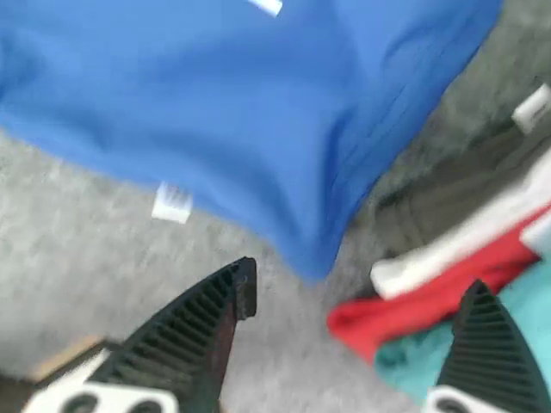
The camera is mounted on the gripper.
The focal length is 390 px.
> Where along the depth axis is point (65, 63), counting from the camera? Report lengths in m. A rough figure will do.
0.15
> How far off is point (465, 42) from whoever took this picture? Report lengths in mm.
144
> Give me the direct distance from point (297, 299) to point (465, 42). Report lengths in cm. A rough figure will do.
14
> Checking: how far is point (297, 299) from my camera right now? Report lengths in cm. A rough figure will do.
21
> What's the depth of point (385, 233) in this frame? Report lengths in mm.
180
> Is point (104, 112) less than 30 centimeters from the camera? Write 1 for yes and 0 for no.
1
